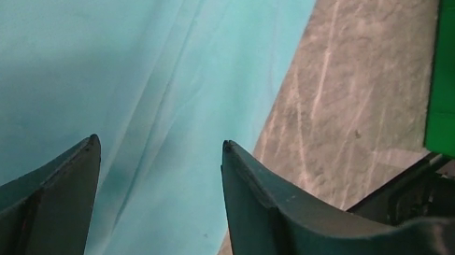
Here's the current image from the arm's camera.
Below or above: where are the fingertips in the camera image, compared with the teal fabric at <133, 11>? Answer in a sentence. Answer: In the camera image, the fingertips are below the teal fabric at <133, 11>.
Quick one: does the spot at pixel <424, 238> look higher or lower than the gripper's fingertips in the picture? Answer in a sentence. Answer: In the picture, the spot at pixel <424, 238> appears lower than the gripper's fingertips.
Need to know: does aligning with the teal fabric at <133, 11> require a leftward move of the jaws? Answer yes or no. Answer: yes
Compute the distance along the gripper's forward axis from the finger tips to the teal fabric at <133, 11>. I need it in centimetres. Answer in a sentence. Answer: Measured along the approach axis, the fingertips are short of the teal fabric at <133, 11> by 7.4 centimetres.
